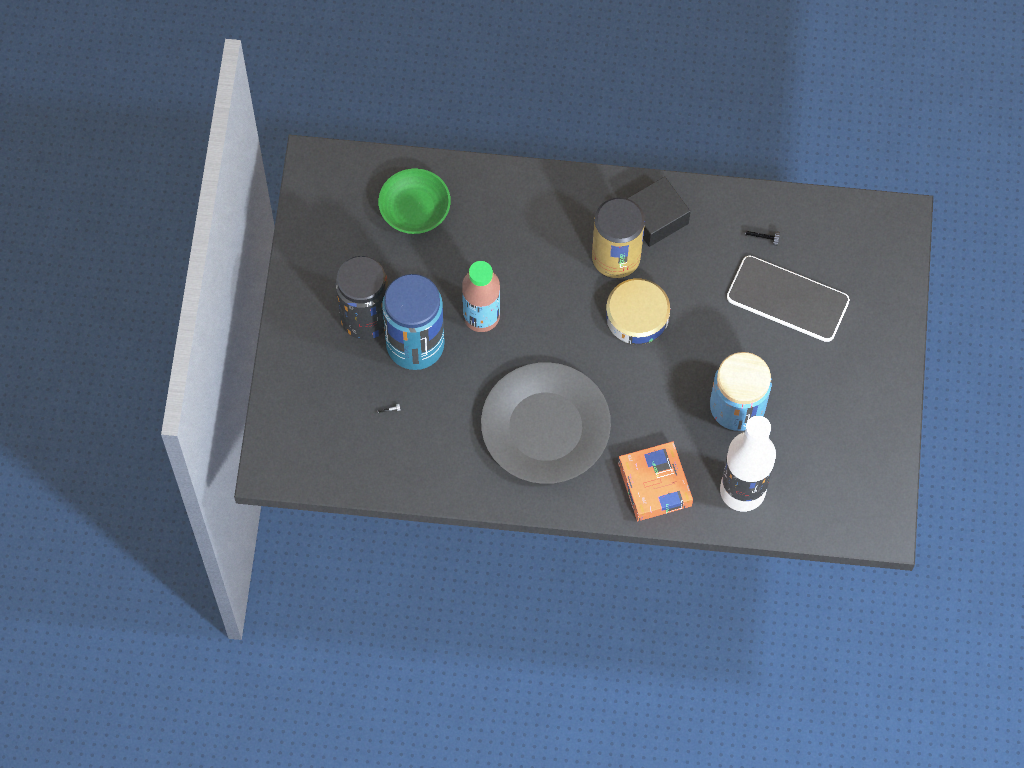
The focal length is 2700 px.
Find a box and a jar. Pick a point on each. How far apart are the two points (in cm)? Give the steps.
Box: at (655, 481), depth ≈ 350.4 cm
Jar: at (361, 297), depth ≈ 348.4 cm
Difference in the image plane ≈ 45.0 cm
Depth difference = 350.4 − 348.4 = 2.0 cm
Straight-line distance = √(difference in the image plane² + depth difference²) = √(45.0² + 2.0²) = 45.0 cm
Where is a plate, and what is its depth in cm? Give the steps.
Location: (545, 423)
Opposite edges: (481, 423), (610, 423)
Size in pixels = 610 − 481 = 129 px
Actual size ≈ 17.0 cm
Depth = focal length × actual size / size in pixels = 2700 × 17.0 / 129 = 355.8 cm
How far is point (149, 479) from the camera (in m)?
4.220
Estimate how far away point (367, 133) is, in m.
4.446
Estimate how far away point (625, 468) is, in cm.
351.1
